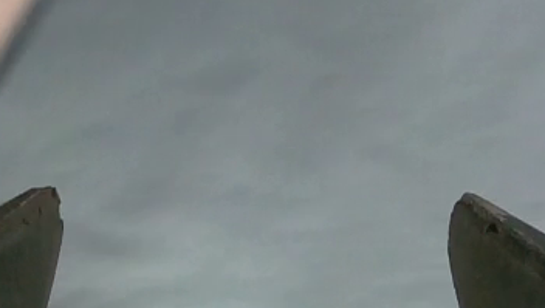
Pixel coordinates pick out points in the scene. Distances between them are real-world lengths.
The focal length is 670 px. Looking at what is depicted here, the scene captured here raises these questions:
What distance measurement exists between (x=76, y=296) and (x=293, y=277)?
0.079 meters

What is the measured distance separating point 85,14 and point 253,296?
0.121 metres

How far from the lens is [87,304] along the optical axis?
0.235 metres

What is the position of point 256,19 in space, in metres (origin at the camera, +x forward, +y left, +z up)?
(0.211, 0.005, 0.043)

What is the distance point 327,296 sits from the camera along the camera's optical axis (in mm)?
263

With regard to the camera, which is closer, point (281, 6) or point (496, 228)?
point (496, 228)

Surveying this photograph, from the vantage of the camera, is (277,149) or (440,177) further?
(440,177)

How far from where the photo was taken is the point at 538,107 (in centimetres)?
25.5

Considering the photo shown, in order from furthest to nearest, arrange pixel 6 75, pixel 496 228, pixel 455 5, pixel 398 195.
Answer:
pixel 398 195, pixel 455 5, pixel 6 75, pixel 496 228

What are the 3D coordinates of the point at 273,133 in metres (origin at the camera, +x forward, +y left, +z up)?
(0.229, 0.000, 0.007)

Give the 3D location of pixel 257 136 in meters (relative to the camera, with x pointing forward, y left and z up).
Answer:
(0.228, 0.005, 0.006)

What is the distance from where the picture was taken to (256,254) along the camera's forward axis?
24.7cm

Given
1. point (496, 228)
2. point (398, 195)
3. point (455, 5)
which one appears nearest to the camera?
point (496, 228)

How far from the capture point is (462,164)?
0.840 ft

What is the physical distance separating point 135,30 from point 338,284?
126 millimetres

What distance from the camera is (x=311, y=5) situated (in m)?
0.214

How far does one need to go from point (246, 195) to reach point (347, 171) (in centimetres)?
3.8

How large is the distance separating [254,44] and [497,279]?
0.119 m

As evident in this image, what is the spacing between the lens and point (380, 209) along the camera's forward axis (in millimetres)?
254

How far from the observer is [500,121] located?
0.831 feet

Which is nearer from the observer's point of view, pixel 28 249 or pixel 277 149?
pixel 28 249

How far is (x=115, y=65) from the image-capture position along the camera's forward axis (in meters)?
0.205

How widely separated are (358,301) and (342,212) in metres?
0.042
